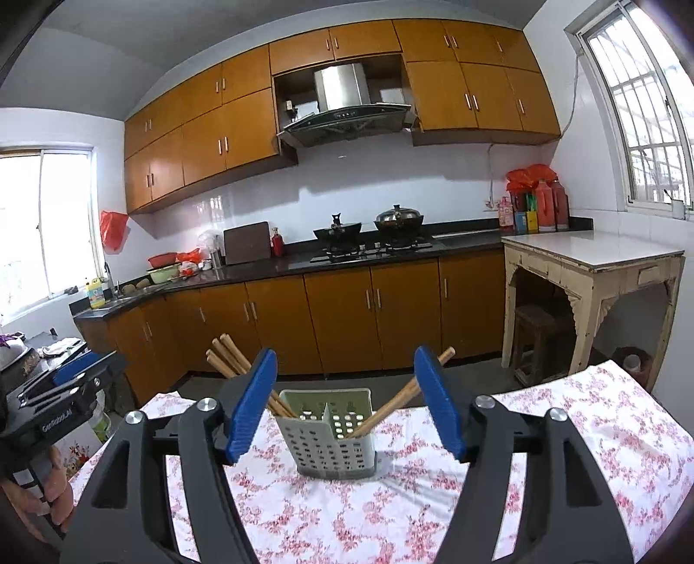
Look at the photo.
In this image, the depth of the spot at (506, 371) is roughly 1.35 meters.
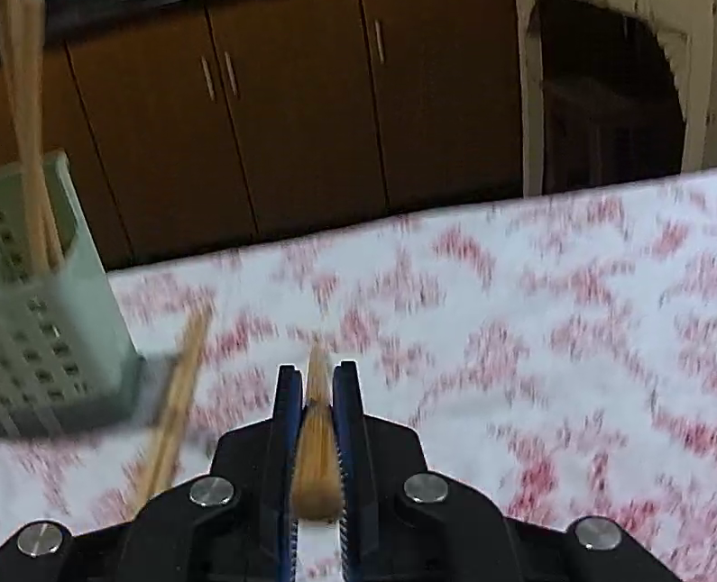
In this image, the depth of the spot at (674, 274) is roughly 0.35 meters.
